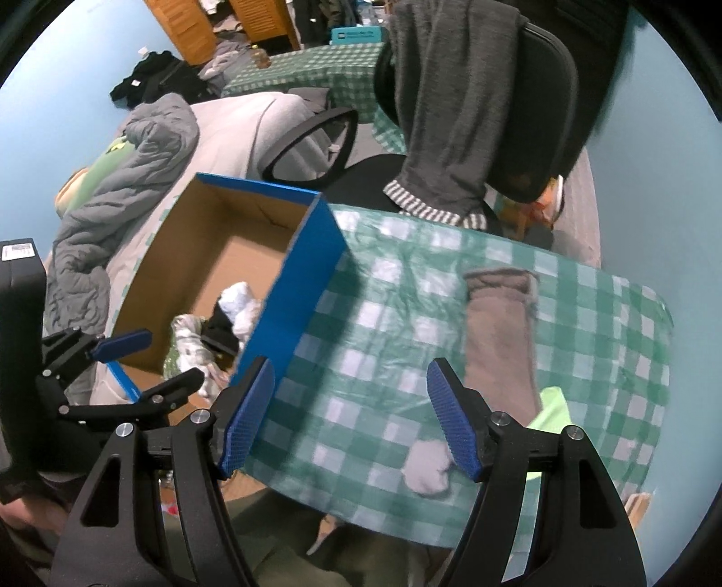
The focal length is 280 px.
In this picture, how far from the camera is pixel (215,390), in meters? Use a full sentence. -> In camera coordinates, pixel (215,390) has a depth of 0.270 m.
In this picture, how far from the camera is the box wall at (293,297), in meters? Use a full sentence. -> In camera coordinates, the box wall at (293,297) has a depth of 0.275 m.
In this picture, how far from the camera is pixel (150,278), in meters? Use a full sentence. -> In camera coordinates, pixel (150,278) has a depth of 0.319 m.
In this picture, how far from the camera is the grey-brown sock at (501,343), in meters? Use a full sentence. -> In camera coordinates, the grey-brown sock at (501,343) has a depth of 0.229 m.
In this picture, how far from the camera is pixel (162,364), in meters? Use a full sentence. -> In camera coordinates, pixel (162,364) has a depth of 0.365 m.
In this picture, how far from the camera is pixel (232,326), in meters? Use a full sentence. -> In camera coordinates, pixel (232,326) has a depth of 0.321 m.
